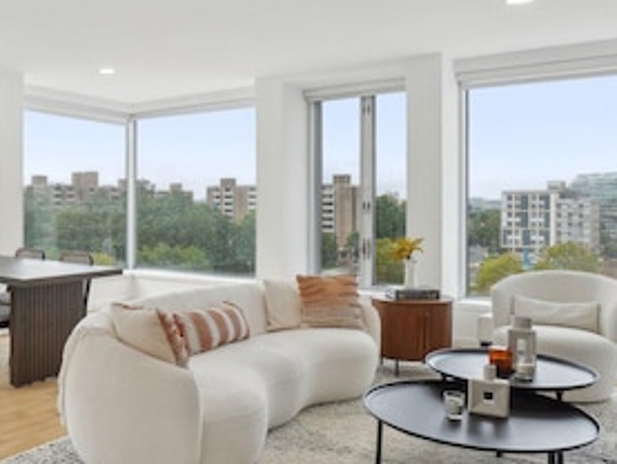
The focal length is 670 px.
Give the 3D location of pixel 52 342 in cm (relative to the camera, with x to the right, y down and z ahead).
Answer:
(-199, 86, 496)

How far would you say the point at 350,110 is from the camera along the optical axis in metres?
6.98

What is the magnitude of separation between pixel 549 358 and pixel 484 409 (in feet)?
4.21

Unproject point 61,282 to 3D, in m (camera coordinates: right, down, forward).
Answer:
(-1.88, 0.39, 4.85)

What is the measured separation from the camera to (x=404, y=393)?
12.1 feet

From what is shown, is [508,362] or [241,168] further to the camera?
[241,168]

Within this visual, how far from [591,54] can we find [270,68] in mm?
2630

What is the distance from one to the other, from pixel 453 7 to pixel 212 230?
14.0ft

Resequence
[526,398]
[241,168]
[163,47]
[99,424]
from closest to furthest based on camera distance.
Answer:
[99,424] → [526,398] → [163,47] → [241,168]

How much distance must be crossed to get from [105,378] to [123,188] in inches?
230

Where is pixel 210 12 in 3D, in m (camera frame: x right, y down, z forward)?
(-0.67, -1.50, 4.48)

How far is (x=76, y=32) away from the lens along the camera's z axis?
4822mm

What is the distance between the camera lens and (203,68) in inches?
248

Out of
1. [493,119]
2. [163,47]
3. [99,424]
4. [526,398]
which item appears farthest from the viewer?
[493,119]

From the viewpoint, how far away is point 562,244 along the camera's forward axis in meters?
6.38

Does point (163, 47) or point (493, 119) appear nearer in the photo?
point (163, 47)

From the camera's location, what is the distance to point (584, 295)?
5394 mm

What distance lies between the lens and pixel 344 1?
441 cm

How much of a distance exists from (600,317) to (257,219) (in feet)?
10.3

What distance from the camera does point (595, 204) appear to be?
6.28 m

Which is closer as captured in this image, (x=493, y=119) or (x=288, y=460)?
(x=288, y=460)

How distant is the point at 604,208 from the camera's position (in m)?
6.27

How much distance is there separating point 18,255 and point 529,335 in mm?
4454
